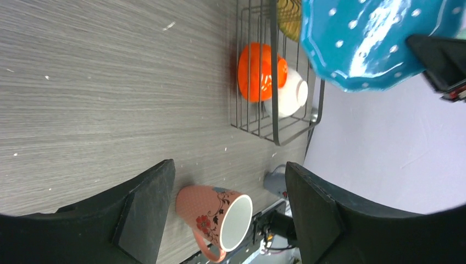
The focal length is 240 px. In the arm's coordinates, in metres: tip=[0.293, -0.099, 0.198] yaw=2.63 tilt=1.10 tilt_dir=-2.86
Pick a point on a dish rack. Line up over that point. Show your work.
Dish rack: at (258, 12)
Going straight down, the gripper lands at: (90, 131)
Error right in the picture ≈ 0.339 m
Error up in the picture ≈ 0.199 m
Picture right, in the arm's axes = (cos(yaw), sin(yaw)) = (cos(2.63), sin(2.63)) = (-0.872, 0.490)
Picture up, in the arm's axes = (-sin(yaw), cos(yaw)) = (-0.490, -0.872)
Move = error right * picture right + error up * picture up = 0.339 * (-0.872, 0.490) + 0.199 * (-0.490, -0.872) = (-0.393, -0.007) m
New position = tip + move = (0.293, -0.099) + (-0.393, -0.007) = (-0.100, -0.106) m
Distance to move = sqrt((-0.393)^2 + (-0.007)^2) = 0.393 m
Already lined up (within 0.02 m)? 0.393 >= 0.02, so no
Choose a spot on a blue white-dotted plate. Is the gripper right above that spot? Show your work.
Blue white-dotted plate: at (356, 31)
Going straight down, the gripper lands at: (90, 131)
Error right in the picture ≈ 0.237 m
Error up in the picture ≈ 0.118 m
Picture right, in the arm's axes = (cos(yaw), sin(yaw)) = (cos(2.63), sin(2.63)) = (-0.872, 0.490)
Picture up, in the arm's axes = (-sin(yaw), cos(yaw)) = (-0.490, -0.872)
Move = error right * picture right + error up * picture up = 0.237 * (-0.872, 0.490) + 0.118 * (-0.490, -0.872) = (-0.264, 0.013) m
New position = tip + move = (0.293, -0.099) + (-0.264, 0.013) = (0.029, -0.086) m
Distance to move = sqrt((-0.264)^2 + 0.013^2) = 0.264 m
Lined up (within 0.02 m)? 0.264 >= 0.02, so no
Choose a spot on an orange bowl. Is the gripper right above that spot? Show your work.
Orange bowl: at (266, 78)
Going straight down, the gripper lands at: (90, 131)
Error right in the picture ≈ 0.258 m
Error up in the picture ≈ 0.063 m
Picture right, in the arm's axes = (cos(yaw), sin(yaw)) = (cos(2.63), sin(2.63)) = (-0.872, 0.490)
Picture up, in the arm's axes = (-sin(yaw), cos(yaw)) = (-0.490, -0.872)
Move = error right * picture right + error up * picture up = 0.258 * (-0.872, 0.490) + 0.063 * (-0.490, -0.872) = (-0.256, 0.071) m
New position = tip + move = (0.293, -0.099) + (-0.256, 0.071) = (0.037, -0.028) m
Distance to move = sqrt((-0.256)^2 + 0.071^2) = 0.266 m
Lined up (within 0.02 m)? 0.266 >= 0.02, so no
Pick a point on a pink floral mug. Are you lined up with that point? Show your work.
Pink floral mug: at (214, 208)
Going straight down, the gripper lands at: (90, 131)
Error right in the picture ≈ 0.112 m
Error up in the picture ≈ -0.114 m
Picture right, in the arm's axes = (cos(yaw), sin(yaw)) = (cos(2.63), sin(2.63)) = (-0.872, 0.490)
Picture up, in the arm's axes = (-sin(yaw), cos(yaw)) = (-0.490, -0.872)
Move = error right * picture right + error up * picture up = 0.112 * (-0.872, 0.490) + (-0.114) * (-0.490, -0.872) = (-0.042, 0.154) m
New position = tip + move = (0.293, -0.099) + (-0.042, 0.154) = (0.251, 0.055) m
Distance to move = sqrt((-0.042)^2 + 0.154^2) = 0.160 m
Lined up (within 0.02 m)? 0.160 >= 0.02, so no
